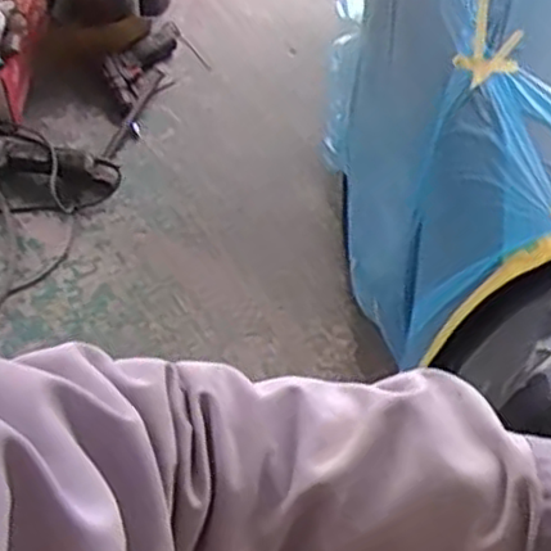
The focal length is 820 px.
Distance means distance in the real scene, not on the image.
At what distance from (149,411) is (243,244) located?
4.548 ft

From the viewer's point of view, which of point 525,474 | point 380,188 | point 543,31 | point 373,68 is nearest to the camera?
point 525,474

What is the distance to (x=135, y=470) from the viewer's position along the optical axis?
321 millimetres

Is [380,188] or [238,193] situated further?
[238,193]

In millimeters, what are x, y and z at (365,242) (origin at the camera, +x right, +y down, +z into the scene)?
(170, -63, 1547)

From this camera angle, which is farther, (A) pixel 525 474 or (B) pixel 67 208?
(B) pixel 67 208

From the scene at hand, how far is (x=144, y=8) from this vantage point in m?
1.825

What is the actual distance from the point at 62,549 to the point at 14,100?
153.5cm

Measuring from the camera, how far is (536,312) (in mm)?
856

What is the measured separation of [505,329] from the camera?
922mm

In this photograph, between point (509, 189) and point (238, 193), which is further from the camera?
point (238, 193)

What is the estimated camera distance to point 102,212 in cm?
170.7

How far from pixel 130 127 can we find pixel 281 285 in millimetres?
482

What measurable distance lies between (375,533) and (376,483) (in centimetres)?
2.1

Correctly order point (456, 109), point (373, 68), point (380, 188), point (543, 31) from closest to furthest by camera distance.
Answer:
point (543, 31) → point (456, 109) → point (380, 188) → point (373, 68)

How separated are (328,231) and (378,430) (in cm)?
136.3

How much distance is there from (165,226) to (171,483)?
141.8 centimetres

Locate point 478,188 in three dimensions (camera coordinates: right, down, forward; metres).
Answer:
(0.247, -0.106, 0.998)

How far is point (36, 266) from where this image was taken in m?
1.637

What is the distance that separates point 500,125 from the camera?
912mm

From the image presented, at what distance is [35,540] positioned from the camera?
264 mm

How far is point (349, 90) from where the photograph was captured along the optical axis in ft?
5.597

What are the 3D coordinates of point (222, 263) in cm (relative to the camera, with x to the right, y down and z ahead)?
(-11.1, -2.4, 172.7)
